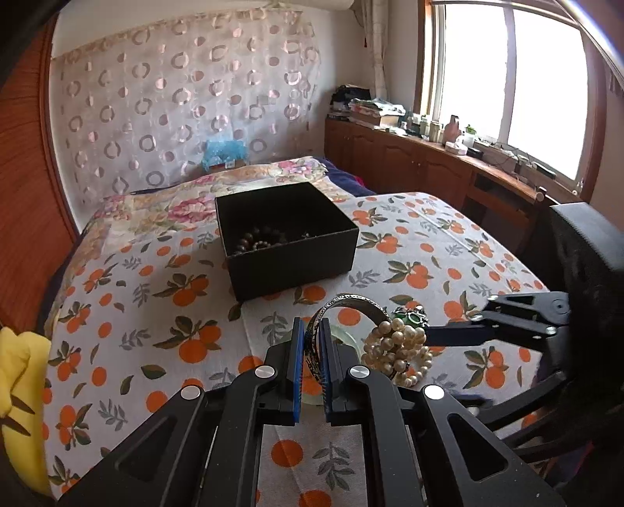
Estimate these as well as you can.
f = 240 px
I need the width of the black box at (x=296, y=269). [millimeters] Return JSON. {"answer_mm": 143}
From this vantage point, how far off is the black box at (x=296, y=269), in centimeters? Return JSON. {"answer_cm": 22.6}
